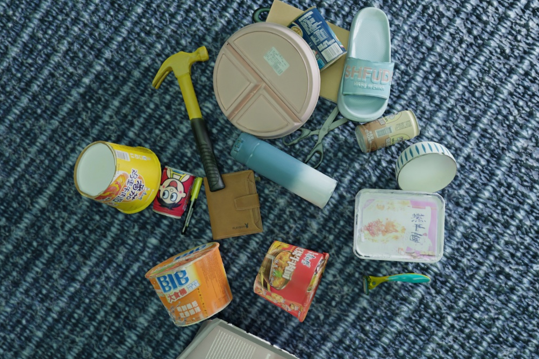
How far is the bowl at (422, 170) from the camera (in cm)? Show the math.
Endpoints: (395, 167), (457, 167)
True size ≈ 12.1 cm
Apparent size = 457 - 395 = 62 px
Focal length ≈ 490 px
Distance = focal length × true size / apparent size = 490 × 12.1 / 62 = 95.6 cm
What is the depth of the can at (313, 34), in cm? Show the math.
Endpoints: (300, 15), (334, 62)
True size ≈ 11.4 cm
Apparent size = √((334 - 300)² + (62 - 15)²) = 58 px
Distance = focal length × true size / apparent size = 490 × 11.4 / 58 = 96.3 cm
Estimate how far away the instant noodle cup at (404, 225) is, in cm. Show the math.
Endpoints: (354, 225), (444, 225)
True size ≈ 17.9 cm
Apparent size = 444 - 354 = 90 px
Distance = focal length × true size / apparent size = 490 × 17.9 / 90 = 97.5 cm
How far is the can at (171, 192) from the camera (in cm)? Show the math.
Endpoints: (181, 170), (167, 216)
True size ≈ 9.7 cm
Apparent size = √((181 - 167)² + (216 - 170)²) = 48 px
Distance = focal length × true size / apparent size = 490 × 9.7 / 48 = 99.0 cm
